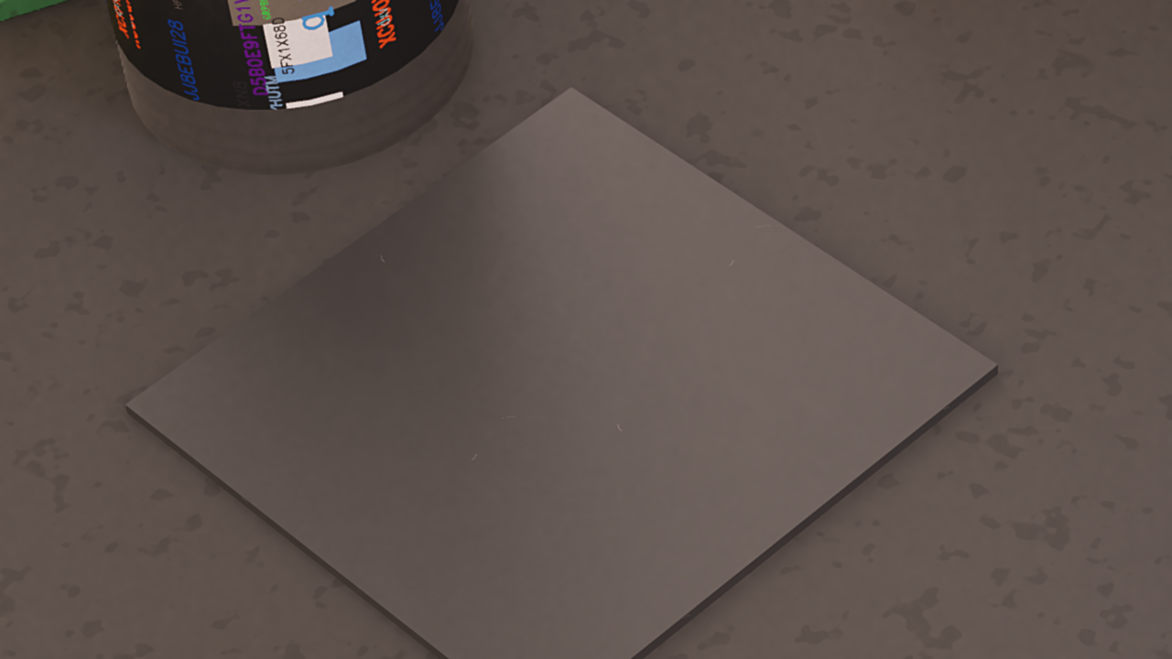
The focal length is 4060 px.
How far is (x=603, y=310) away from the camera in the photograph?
0.65m

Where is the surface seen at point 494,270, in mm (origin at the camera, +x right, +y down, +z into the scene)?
(-15, -10, 657)

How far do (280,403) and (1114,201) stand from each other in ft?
0.46

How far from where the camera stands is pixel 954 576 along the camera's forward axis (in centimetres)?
60.6

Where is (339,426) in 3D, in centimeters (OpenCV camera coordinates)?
(-3.9, 1.5, 63.7)

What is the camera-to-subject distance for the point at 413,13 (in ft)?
2.20

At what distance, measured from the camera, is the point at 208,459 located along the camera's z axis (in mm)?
634

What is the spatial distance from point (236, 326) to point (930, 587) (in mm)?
125

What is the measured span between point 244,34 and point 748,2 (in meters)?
0.09

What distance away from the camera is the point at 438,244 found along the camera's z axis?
2.175ft

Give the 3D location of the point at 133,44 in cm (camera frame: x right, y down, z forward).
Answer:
(-7.5, -4.8, 67.6)

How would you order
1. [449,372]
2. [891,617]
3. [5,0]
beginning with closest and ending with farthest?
[891,617] → [449,372] → [5,0]

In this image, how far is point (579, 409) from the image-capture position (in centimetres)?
63.4

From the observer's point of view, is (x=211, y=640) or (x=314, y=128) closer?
(x=211, y=640)

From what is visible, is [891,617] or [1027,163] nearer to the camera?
[891,617]

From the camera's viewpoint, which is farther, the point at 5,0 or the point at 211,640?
the point at 5,0

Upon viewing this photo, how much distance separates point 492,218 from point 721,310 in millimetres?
45

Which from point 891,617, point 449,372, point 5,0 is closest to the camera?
point 891,617

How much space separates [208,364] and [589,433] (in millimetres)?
65

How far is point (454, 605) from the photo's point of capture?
0.61 meters

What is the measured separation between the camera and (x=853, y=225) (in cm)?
66.0

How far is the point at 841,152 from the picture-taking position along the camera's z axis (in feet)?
2.20

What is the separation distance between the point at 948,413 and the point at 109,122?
16.0 cm
